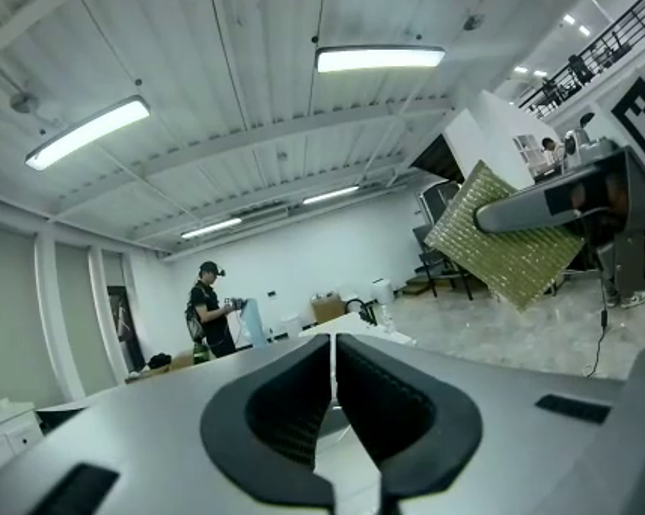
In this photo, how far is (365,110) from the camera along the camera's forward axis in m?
2.430

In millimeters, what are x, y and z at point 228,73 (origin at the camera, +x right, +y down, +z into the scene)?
(-793, -1475, 1411)

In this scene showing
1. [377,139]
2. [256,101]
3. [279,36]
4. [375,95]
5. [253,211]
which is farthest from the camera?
[253,211]

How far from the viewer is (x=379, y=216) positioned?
5453 millimetres

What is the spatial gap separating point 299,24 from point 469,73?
2.417 metres

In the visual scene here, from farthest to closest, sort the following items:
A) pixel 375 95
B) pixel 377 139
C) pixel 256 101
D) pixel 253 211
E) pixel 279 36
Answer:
pixel 253 211
pixel 377 139
pixel 375 95
pixel 256 101
pixel 279 36

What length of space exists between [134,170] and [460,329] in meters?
4.283

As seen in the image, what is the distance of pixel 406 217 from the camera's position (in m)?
5.566

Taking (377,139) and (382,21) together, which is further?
(377,139)

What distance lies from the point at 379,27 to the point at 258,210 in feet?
12.853

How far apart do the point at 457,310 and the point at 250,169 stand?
3.759 metres

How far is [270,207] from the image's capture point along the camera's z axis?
184.44 inches

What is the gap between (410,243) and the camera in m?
5.569

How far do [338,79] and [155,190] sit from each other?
254.1 centimetres

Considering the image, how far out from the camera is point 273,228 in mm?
5116

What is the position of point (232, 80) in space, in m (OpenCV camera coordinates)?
(-0.782, -1.469, 1.501)

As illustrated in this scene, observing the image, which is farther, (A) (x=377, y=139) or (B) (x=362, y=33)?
(A) (x=377, y=139)

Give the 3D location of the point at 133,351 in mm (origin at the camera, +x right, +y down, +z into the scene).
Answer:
(-3320, 1768, 3310)

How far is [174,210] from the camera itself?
3475 mm

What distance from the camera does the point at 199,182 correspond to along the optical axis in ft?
9.673

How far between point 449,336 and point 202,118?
3.671 m

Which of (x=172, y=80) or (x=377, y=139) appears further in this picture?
(x=377, y=139)

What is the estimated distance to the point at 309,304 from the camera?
5200 millimetres
